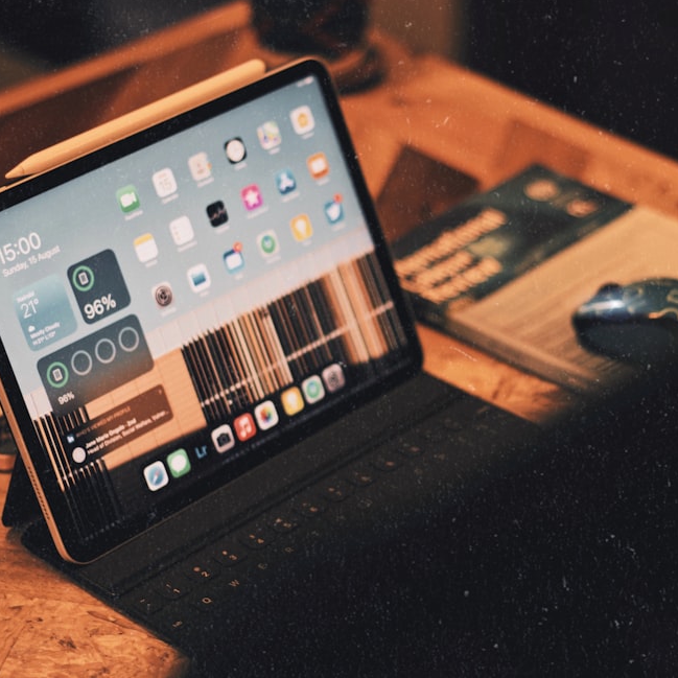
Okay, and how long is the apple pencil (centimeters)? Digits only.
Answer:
15.2
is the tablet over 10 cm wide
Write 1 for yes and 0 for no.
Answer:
1
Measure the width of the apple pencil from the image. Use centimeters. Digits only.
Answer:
1.1
